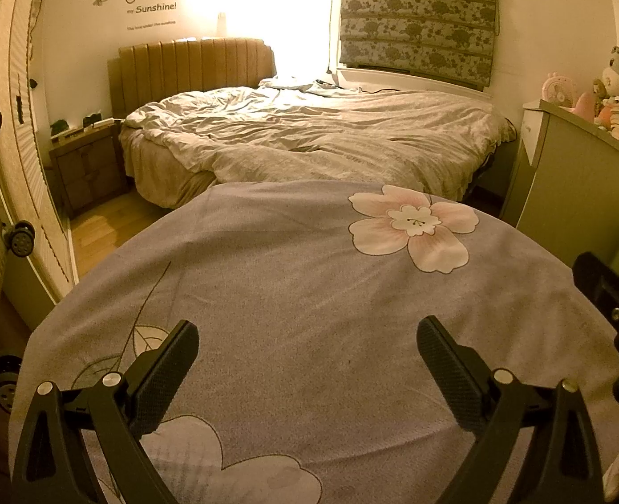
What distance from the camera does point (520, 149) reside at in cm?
104.5

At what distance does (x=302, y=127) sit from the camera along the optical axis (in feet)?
3.48

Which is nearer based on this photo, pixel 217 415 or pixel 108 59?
pixel 217 415

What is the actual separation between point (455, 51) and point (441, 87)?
30.4cm

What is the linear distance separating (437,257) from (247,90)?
7.679 ft

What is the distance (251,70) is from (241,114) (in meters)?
1.14

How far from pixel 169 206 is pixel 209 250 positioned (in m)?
1.02

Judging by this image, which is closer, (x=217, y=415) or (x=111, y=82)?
(x=217, y=415)

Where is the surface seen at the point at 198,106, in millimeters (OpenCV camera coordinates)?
(-773, -1003, 1601)

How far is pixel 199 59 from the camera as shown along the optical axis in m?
1.76

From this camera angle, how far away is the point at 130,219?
1299mm

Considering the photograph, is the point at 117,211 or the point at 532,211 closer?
the point at 532,211

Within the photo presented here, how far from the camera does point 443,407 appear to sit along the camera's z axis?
134 mm

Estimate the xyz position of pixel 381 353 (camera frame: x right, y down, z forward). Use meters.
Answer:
(0.047, 0.067, 0.168)

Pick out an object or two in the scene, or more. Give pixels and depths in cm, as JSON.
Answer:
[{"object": "cloth-covered tabletop", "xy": [314, 286], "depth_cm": 21.8}]

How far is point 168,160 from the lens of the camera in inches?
38.76

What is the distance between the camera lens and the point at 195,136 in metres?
1.12

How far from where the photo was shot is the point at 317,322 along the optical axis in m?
0.19
